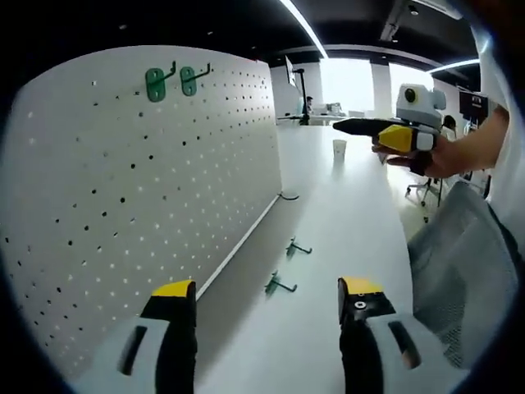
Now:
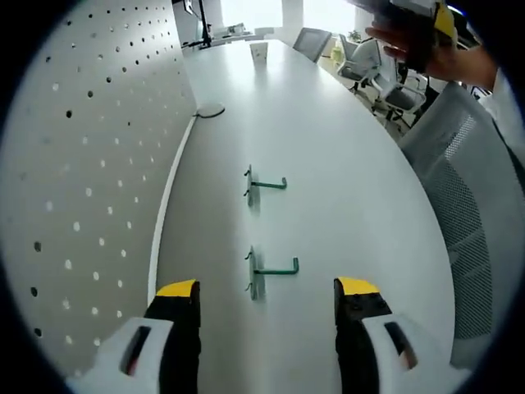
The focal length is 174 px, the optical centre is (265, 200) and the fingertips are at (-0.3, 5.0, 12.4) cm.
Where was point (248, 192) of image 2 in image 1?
[289, 248]
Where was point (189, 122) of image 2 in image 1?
[273, 199]
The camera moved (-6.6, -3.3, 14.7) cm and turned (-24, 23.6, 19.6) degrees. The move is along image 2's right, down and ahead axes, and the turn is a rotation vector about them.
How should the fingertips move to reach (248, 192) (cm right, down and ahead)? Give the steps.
In image 1: (289, 248)
Lens distortion: small
With the camera's turn undone = (289, 248) rotated by (24, -23.6, -19.6) degrees = (219, 176)
Disparity in x = 219 − 248 = -29 px
Pixels from centre = 219 − 265 = -46 px
Depth = (focal length × move right − pixels from centre × move ahead) / disparity = (174 × (-6.6) − (-46) × 14.7) / (-29) = (-1148.4 − (-676.2)) / (-29) = -472.2 / (-29) = 16.3 cm
Right of the camera = (x − centre x) × depth / focal length = (248 − 265) × 16.3 / 174 = -1.6 cm
Down from the camera = (y − centre y) × depth / focal length = (192 − 200) × 16.3 / 174 = -0.7 cm
From the fingertips = (right, down, depth) − fingertips = (-1.6, -0.7, 16.3) − (-0.3, 5.0, 12.4) = (-1.3, -5.7, 3.9) cm
Would the fingertips close on that exact spot? no
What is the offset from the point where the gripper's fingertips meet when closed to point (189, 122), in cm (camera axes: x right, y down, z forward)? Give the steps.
In image 1: (273, 199)
Lens distortion: too large to triangulate
Estimated depth ≈ 26.2 cm
Right of the camera ≈ -13.2 cm
Down from the camera ≈ -13.7 cm
From the fingertips = (right, down, depth) − fingertips = (-13.2, -13.7, 26.2) − (-0.3, 5.0, 12.4) = (-12.9, -18.7, 13.8) cm
Would the fingertips close on that exact spot? no
